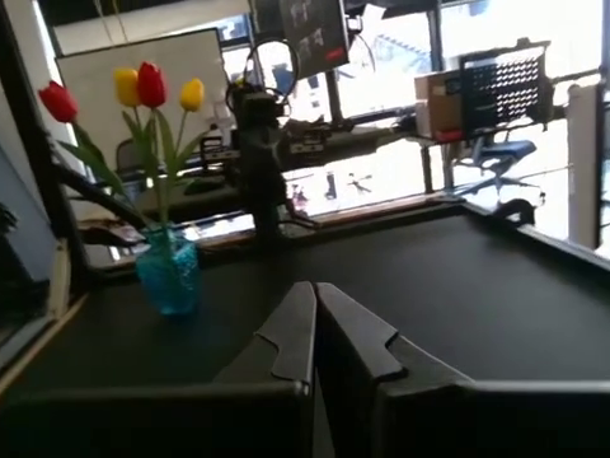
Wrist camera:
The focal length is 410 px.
Which is more close to camera, the blue vase or the red tulip at x=57, y=99?
Answer:
the red tulip
I'm about to grab the blue vase. How wide is it?
Answer:
roughly 8.7 centimeters
how far away is the yellow tulip at x=125, y=75 from the camera in this shot
Answer:
roughly 46.8 centimeters
